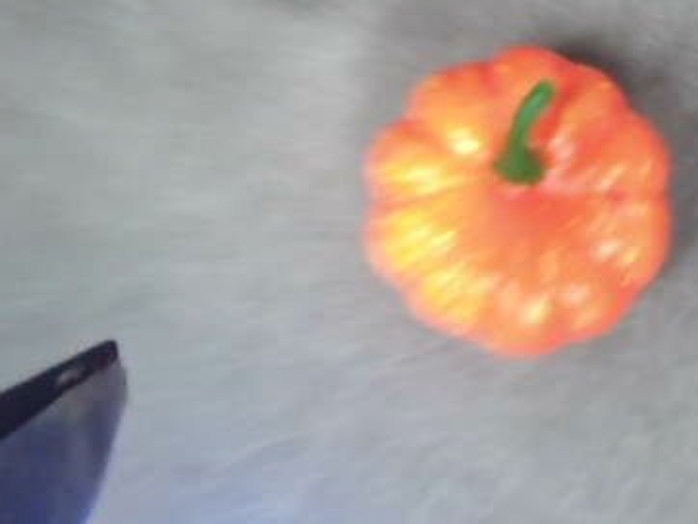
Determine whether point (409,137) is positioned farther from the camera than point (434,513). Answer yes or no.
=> no
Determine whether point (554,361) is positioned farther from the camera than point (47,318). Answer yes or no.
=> no
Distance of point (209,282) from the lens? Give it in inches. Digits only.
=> 11.3
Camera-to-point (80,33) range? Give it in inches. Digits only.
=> 11.8
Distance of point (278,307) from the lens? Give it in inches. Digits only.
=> 11.1
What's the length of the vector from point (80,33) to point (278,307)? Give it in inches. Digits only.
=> 4.5
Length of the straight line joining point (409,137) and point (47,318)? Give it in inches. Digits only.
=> 5.8
